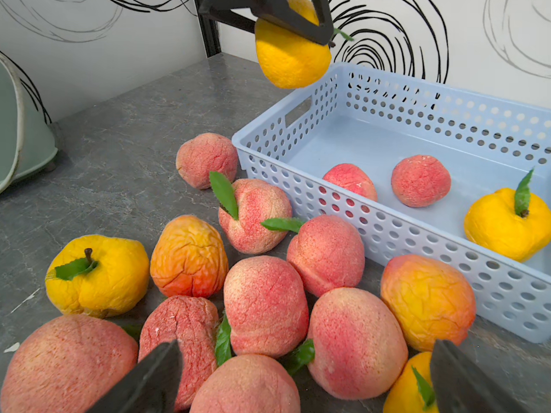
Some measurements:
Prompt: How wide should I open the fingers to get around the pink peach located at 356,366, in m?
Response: About 0.062 meters.

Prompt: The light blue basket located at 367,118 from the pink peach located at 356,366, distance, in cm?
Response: roughly 37.6 centimeters

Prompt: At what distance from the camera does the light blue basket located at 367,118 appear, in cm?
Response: It's 48.2 centimeters away.

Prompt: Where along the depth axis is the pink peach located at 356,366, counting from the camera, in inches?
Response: Approximately 7.0 inches.

